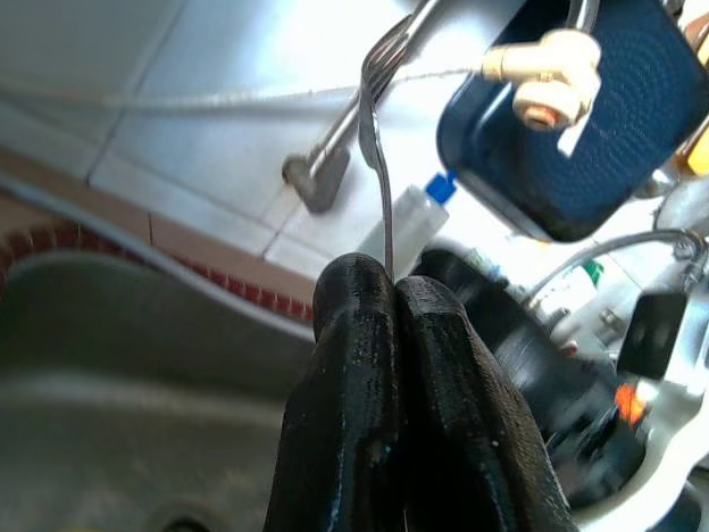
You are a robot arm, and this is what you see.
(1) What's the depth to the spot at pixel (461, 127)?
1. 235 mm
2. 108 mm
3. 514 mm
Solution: 3
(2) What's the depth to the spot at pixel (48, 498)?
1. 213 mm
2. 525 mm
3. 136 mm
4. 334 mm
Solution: 4
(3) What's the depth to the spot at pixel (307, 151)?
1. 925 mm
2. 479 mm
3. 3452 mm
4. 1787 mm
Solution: 2
